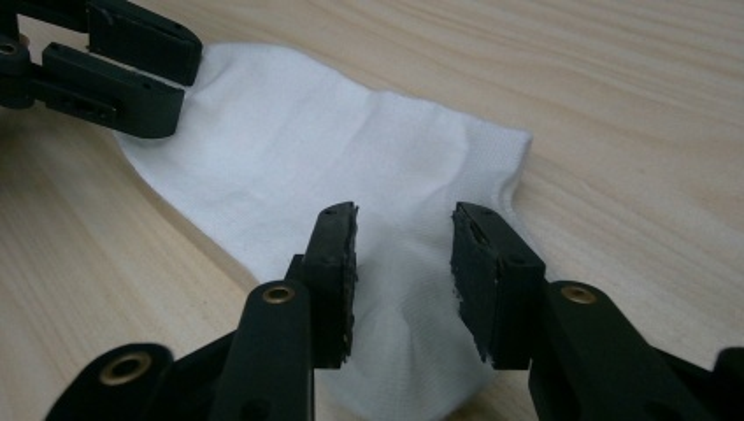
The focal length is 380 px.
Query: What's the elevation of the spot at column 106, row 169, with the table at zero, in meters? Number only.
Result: 0.000
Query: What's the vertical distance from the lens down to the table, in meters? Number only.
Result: 0.115
